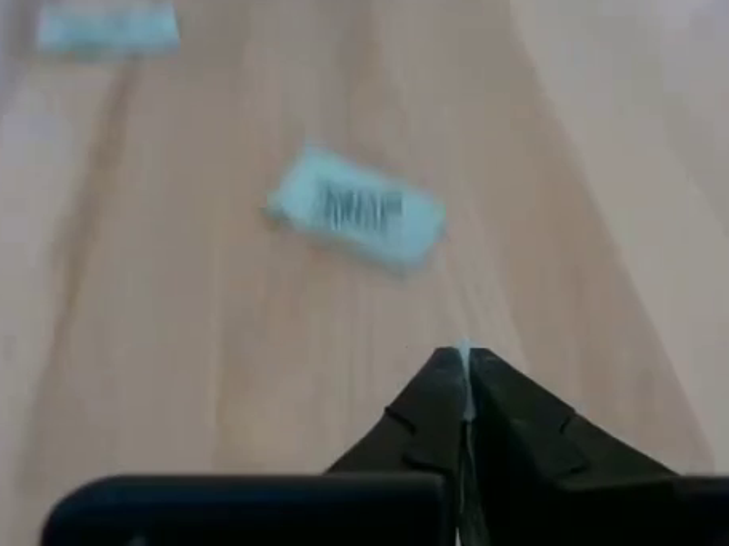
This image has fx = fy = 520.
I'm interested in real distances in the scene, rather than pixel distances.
Could you work out the distance between the spot at pixel (312, 96) and the spot at pixel (376, 324)?
Around 12.1 centimeters
Which of the two, the spot at pixel (342, 146) or the spot at pixel (376, 324), is further from the camera?
The spot at pixel (342, 146)
Along the viewing direction, how far away is the spot at pixel (497, 237)?
Around 19.1 centimeters
what is distance of the spot at pixel (133, 415) to the camera
Around 15.1 centimeters
In the actual world, the spot at pixel (342, 146) is how far from the spot at pixel (15, 329)?
Around 13.1 centimeters
How distant is the spot at pixel (151, 352) from the spot at pixel (133, 415)?
Around 2.0 centimeters
In this picture, how far from the camera is the spot at pixel (151, 352)?
Around 16.3 centimeters
What's the depth of the spot at pixel (312, 96) in this frame?
Around 23.7 centimeters
